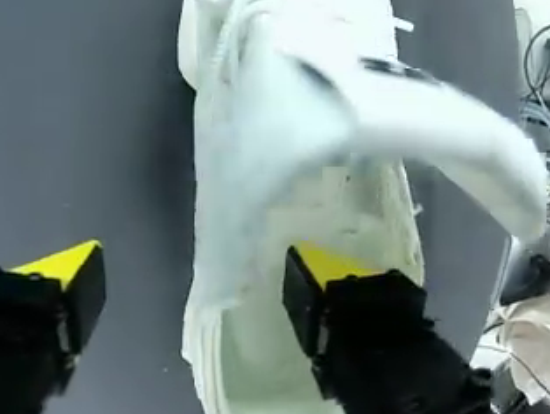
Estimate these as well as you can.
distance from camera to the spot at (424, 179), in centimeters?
Approximately 22.0 centimeters.
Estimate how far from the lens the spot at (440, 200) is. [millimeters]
Approximately 226 millimeters.
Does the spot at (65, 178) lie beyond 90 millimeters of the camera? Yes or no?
Yes.
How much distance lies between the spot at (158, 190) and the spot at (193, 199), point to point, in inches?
Approximately 0.8 inches.
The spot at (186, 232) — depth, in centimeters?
Approximately 20.1 centimeters.
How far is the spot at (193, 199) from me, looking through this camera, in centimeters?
Approximately 19.6 centimeters.
